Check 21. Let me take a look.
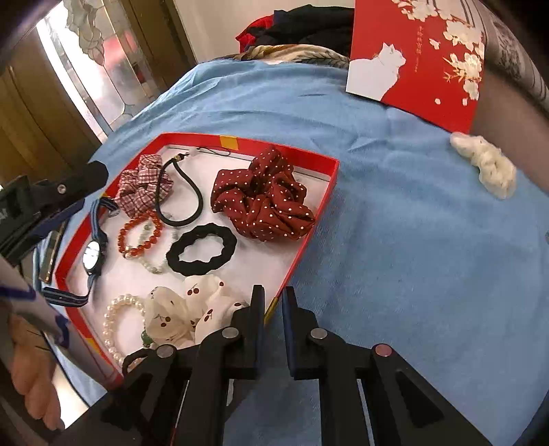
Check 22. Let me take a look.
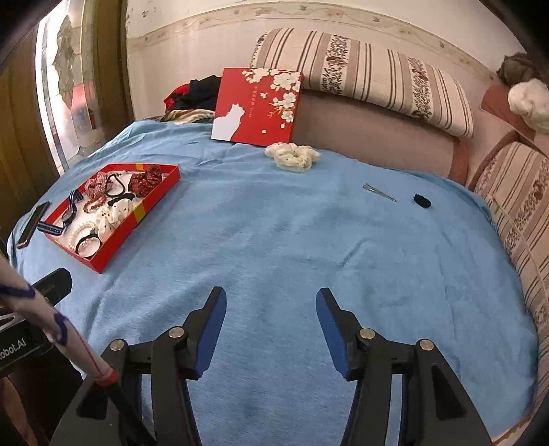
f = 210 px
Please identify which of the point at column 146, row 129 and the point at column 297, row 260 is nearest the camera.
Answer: the point at column 297, row 260
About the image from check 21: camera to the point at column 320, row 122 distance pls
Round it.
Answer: 25 centimeters
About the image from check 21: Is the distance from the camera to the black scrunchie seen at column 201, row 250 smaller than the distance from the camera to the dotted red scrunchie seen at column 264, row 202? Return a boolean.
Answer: false
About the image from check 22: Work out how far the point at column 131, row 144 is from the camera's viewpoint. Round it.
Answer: 57 centimeters
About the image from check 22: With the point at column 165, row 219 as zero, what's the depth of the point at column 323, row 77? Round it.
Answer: 13 centimeters
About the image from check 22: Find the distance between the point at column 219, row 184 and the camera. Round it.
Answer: 39 centimeters
